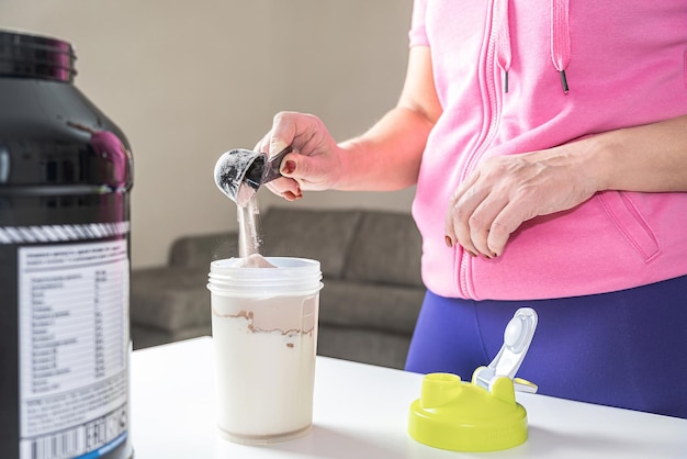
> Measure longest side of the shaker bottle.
6.0 inches
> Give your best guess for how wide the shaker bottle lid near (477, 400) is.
3.2 inches
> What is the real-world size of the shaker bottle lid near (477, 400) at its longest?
5.2 inches
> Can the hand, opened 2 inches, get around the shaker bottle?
no
